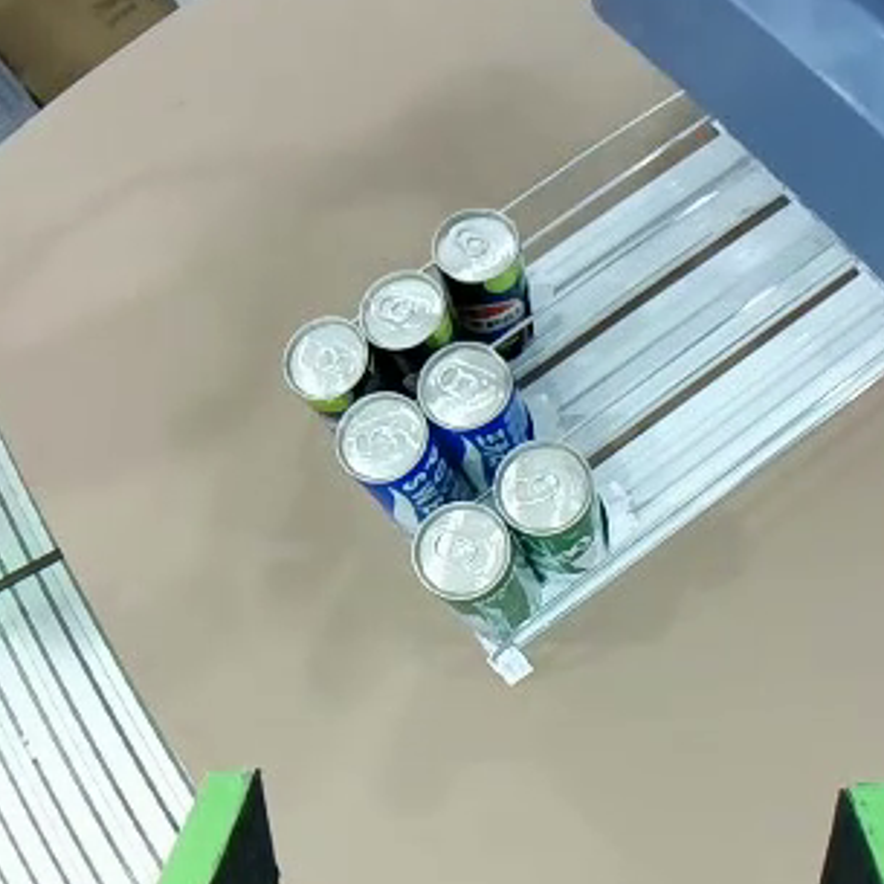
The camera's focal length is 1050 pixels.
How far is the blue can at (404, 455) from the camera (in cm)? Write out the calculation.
Actual size ≈ 4.4 cm
Edge pixels: (364, 482), (432, 438)
Size in pixels = √((432 − 364)² + (482 − 438)²) = 81 px
Depth = focal length × actual size ÷ size in pixels = 1050 × 4.4 ÷ 81 = 57.0 cm
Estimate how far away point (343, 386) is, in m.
0.59
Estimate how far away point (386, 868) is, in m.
0.64
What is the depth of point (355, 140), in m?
0.79
